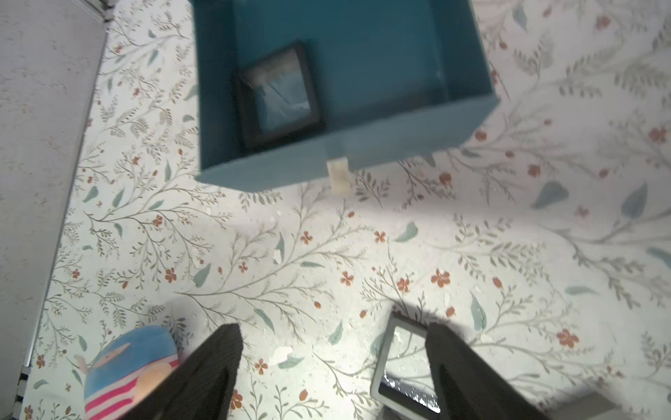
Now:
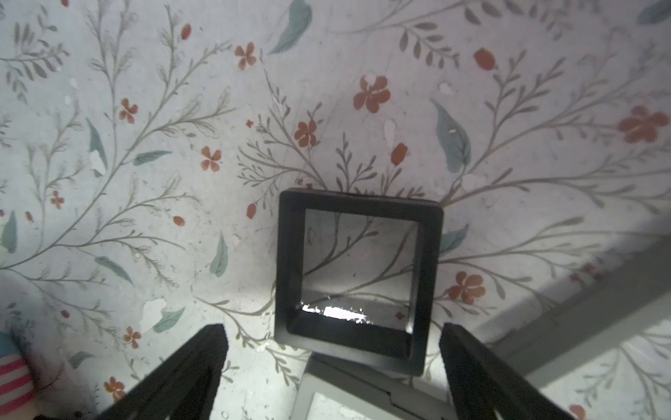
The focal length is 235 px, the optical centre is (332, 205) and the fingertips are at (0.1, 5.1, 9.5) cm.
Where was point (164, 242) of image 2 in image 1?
[304, 313]
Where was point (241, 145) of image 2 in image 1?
[366, 278]
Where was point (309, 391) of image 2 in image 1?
out of view
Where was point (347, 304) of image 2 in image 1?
[410, 386]
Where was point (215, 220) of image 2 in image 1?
[339, 312]
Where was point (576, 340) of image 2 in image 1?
out of view
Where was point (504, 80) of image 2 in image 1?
[505, 295]
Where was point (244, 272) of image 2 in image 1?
[349, 347]
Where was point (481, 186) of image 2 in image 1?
[490, 342]
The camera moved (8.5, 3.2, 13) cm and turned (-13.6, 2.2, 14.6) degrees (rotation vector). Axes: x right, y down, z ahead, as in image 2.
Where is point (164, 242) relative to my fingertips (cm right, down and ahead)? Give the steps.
Same point in image 1: (304, 313)
Lens distortion: small
Corrected for the turn = (304, 313) rotated by (13.6, -2.2, -14.6) degrees = (317, 256)
Disparity in x = 317 - 164 = 153 px
Pixels from centre = 317 - 332 = -15 px
Depth = (focal length * move right - pixels from centre * move ahead) / disparity = (235 * 8.5 - (-15) * 13) / 153 = (1997.5 - (-195)) / 153 = 2192.5 / 153 = 14.3 cm
Right of the camera ~ -10.3 cm
Down from the camera ~ 2.1 cm
Offset = (right, down, depth) - fingertips = (-10.3, 2.1, 14.3) - (0.1, 5.1, 9.5) = (-10.4, -3.0, 4.8) cm
Between the fingers? no
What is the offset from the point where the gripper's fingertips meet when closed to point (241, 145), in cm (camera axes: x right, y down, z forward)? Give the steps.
Same point in image 1: (366, 278)
Lens distortion: small
Corrected for the turn = (366, 278) rotated by (13.6, -2.2, -14.6) degrees = (365, 211)
Disparity in x = 365 - 241 = 124 px
Pixels from centre = 365 - 332 = 33 px
Depth = (focal length * move right - pixels from centre * move ahead) / disparity = (235 * 8.5 - 33 * 13) / 124 = (1997.5 - 429) / 124 = 1568.5 / 124 = 12.6 cm
Right of the camera ~ -4.9 cm
Down from the camera ~ -3.0 cm
Offset = (right, down, depth) - fingertips = (-4.9, -3.0, 12.6) - (0.1, 5.1, 9.5) = (-5.0, -8.1, 3.1) cm
Between the fingers? no
